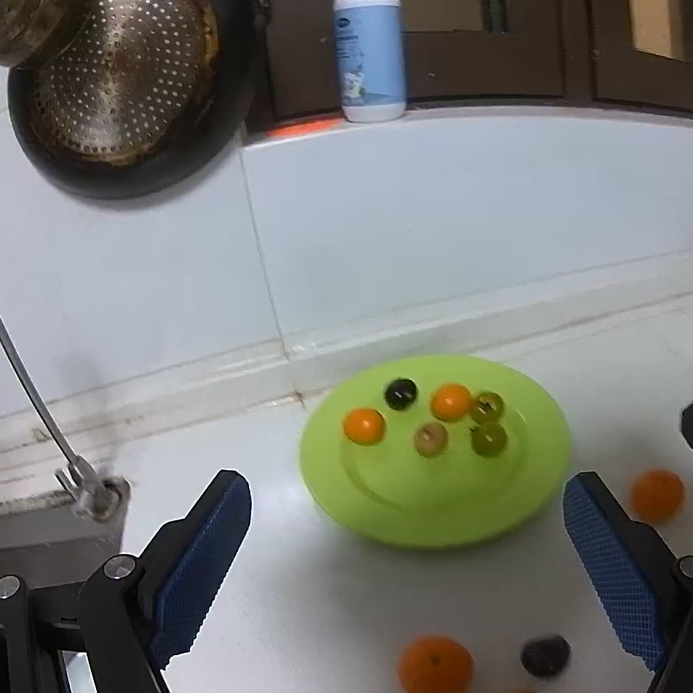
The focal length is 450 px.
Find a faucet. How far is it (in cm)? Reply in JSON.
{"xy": [94, 497], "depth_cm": 32.0}
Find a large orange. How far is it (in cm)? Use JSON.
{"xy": [434, 664], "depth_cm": 18.8}
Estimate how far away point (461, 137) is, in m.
0.373
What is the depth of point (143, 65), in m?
0.225
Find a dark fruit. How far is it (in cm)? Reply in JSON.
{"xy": [547, 655], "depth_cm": 19.3}
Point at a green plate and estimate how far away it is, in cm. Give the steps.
Location: (389, 493)
Opposite edges: (300, 451), (568, 451)
Span in the image = 568 - 300 = 268 px
Real span ≈ 21.2 cm
Distance = focal length · real span / span in the image = 450 · 21.2 / 268 = 35.6 cm
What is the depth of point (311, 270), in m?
0.397
